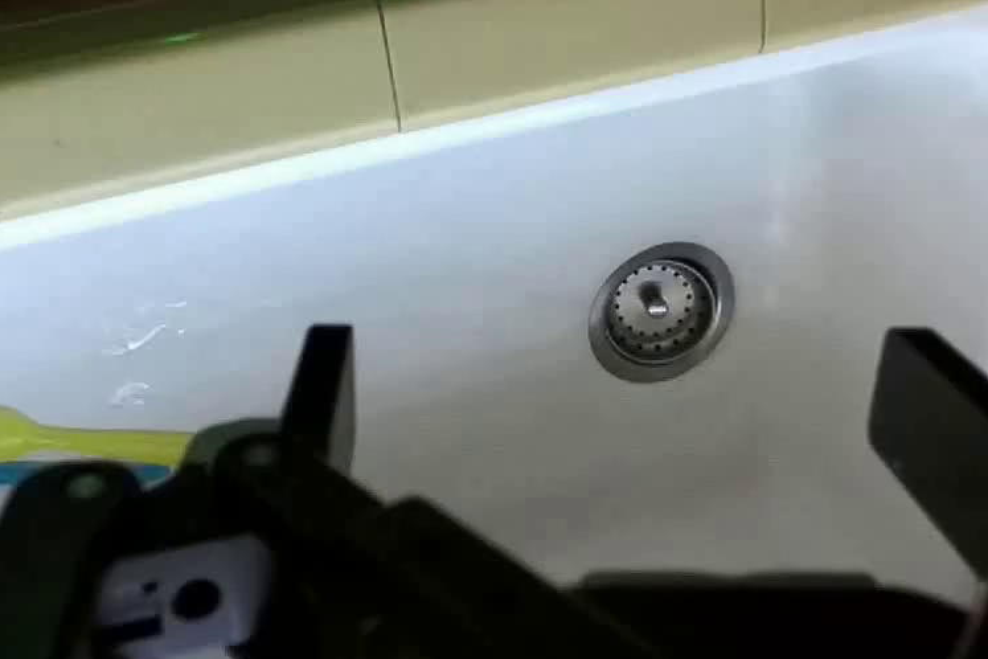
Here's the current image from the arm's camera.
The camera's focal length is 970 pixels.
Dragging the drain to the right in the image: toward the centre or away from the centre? away from the centre
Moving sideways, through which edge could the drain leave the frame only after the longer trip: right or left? left
